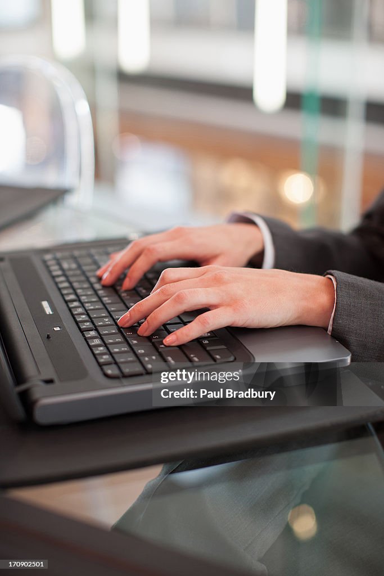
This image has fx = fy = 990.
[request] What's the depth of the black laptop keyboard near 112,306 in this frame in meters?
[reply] 0.923 m.
